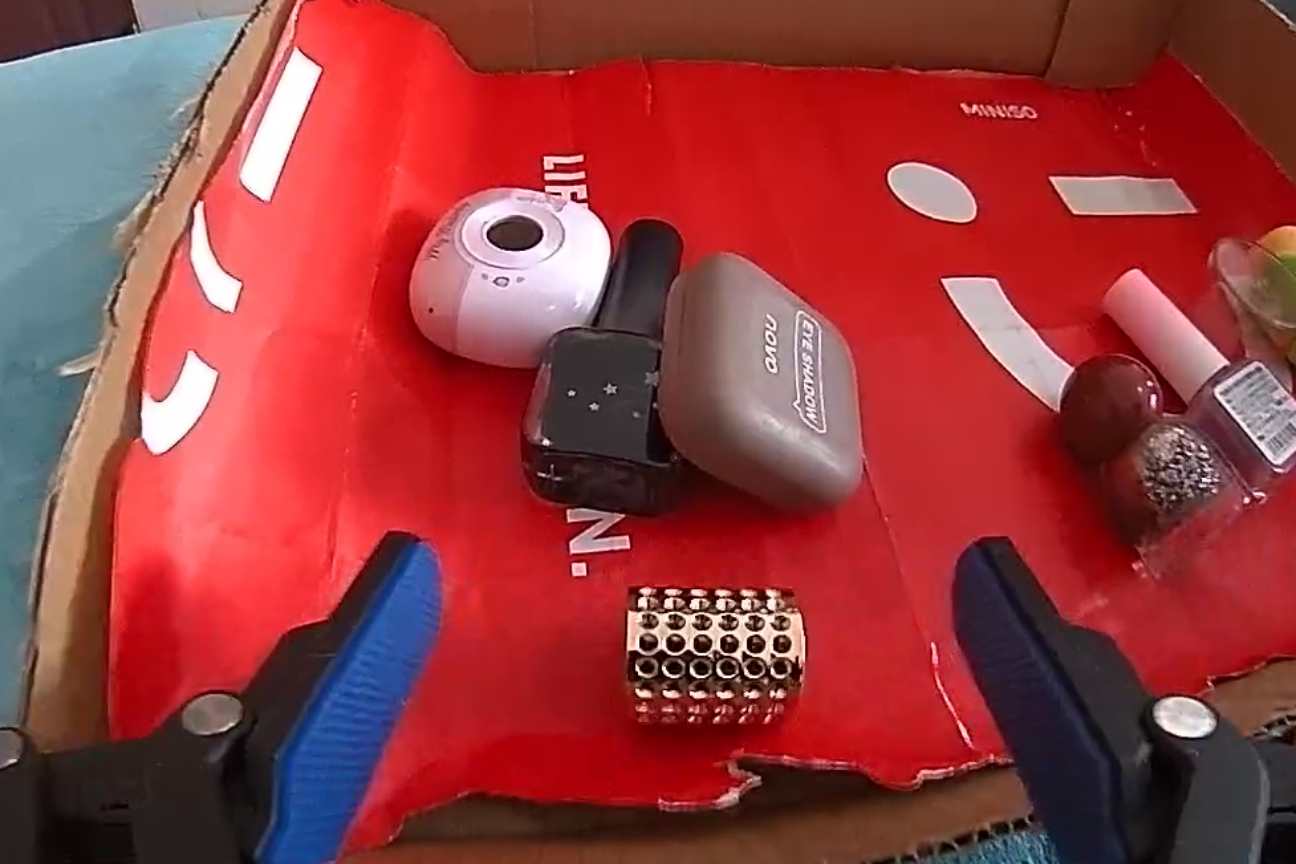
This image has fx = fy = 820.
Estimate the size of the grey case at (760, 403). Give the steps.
Physical size ≈ 4.8 cm
Edge pixels: (760, 270), (760, 498)
Apparent size = 498 - 270 = 228 px
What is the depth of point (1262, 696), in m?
0.12
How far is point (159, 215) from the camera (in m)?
0.13
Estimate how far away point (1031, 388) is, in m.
0.21
